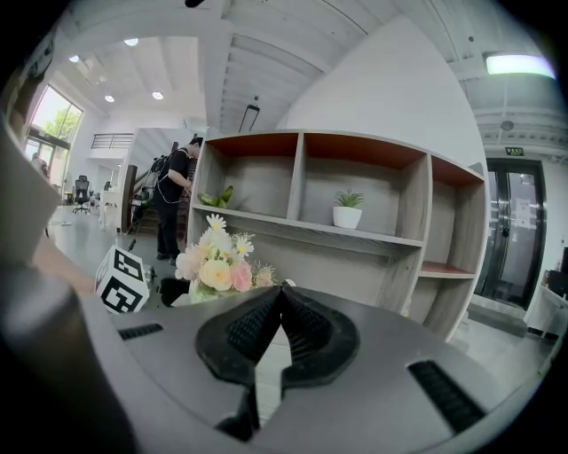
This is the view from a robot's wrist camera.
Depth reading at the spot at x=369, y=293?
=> 35.9 cm
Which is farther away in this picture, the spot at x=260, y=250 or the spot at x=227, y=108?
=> The spot at x=227, y=108
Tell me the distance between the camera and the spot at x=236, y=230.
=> 47.3 cm
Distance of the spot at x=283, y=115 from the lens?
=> 197.9 cm
